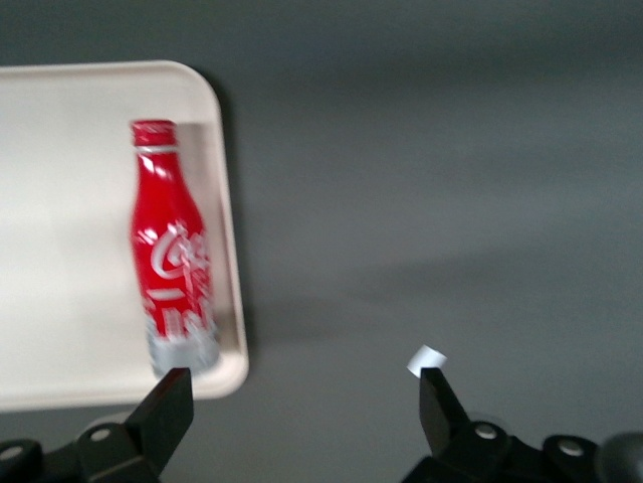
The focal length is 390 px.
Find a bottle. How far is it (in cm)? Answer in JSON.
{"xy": [168, 236], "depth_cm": 25.6}
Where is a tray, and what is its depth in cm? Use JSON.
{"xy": [72, 321], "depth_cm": 32.0}
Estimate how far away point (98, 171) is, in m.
0.292
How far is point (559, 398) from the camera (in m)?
0.360
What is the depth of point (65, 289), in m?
0.313
